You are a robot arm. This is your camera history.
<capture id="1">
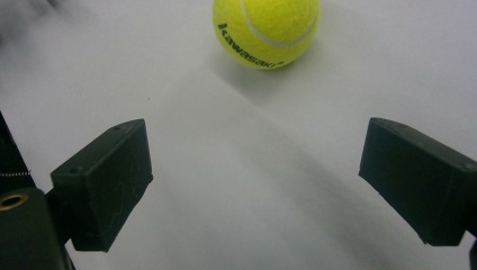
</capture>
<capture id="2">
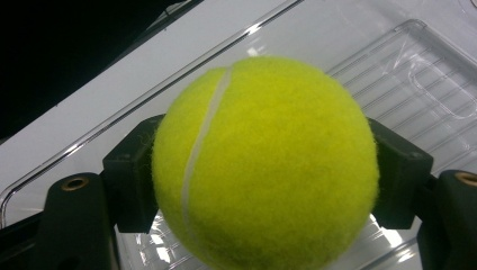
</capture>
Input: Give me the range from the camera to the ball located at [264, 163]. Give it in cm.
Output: The ball located at [264, 163] sits about 5.8 cm away.
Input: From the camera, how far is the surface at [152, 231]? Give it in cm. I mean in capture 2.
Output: Approximately 16.2 cm.
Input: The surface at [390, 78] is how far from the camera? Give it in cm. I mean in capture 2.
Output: It's 15.8 cm away.
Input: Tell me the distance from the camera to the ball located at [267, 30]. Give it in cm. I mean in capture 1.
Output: 13.0 cm from the camera.
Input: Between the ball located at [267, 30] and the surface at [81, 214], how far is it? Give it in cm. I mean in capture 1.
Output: It comes to 11.6 cm.
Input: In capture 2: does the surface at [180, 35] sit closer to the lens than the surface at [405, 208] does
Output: No.
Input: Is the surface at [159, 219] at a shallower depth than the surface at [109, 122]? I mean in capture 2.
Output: Yes.
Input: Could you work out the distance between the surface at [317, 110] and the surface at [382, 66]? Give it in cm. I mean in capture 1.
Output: That's roughly 5.0 cm.
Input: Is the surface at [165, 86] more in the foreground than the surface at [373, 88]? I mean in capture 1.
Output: No.
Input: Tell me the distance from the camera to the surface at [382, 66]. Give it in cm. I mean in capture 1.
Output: That's 15.4 cm.
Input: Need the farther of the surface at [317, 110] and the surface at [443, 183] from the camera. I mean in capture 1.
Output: The surface at [317, 110] is farther.
